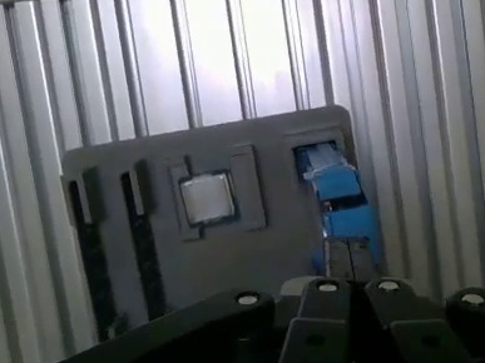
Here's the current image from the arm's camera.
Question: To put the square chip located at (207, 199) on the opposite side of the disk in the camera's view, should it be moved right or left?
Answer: right

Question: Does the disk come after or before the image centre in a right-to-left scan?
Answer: before

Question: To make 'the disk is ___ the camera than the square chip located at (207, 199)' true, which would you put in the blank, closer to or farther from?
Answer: closer to

